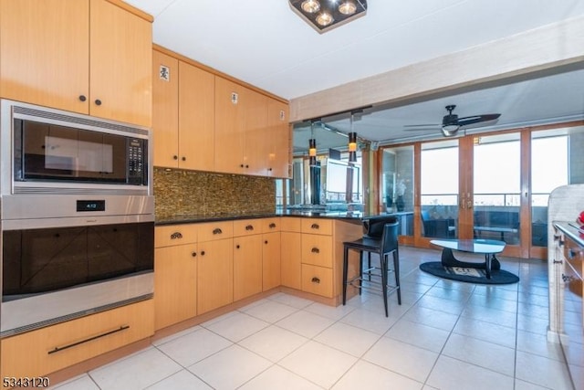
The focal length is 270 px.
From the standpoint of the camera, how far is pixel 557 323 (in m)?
2.10

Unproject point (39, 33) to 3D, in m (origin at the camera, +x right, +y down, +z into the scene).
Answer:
(-1.46, -0.94, 1.56)

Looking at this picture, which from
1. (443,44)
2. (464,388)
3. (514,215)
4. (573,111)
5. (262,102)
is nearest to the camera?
(464,388)

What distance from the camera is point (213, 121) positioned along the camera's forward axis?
2811mm

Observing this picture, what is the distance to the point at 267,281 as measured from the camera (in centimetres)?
305

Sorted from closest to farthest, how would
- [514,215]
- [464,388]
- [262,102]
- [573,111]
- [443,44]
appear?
1. [464,388]
2. [443,44]
3. [262,102]
4. [573,111]
5. [514,215]

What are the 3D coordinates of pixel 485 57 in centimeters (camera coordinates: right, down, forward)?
(172, -122, 238)

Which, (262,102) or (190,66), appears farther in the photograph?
(262,102)

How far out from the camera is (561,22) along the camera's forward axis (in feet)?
6.84

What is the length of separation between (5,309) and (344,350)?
2.06 metres

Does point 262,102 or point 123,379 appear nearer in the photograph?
point 123,379

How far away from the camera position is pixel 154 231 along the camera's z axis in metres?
2.05

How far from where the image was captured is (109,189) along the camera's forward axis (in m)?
1.80

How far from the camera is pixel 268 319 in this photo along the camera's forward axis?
8.29 feet

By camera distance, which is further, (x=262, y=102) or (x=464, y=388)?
(x=262, y=102)

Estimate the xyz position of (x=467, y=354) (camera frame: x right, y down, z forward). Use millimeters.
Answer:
(1269, 1154, 1945)

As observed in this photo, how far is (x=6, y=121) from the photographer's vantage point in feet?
4.68

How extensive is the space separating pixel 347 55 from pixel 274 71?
0.80m

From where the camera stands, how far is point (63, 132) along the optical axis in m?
1.63

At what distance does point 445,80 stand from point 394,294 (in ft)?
7.73

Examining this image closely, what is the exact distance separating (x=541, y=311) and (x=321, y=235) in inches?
89.6

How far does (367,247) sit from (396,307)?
72cm

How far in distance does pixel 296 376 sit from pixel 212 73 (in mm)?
2793
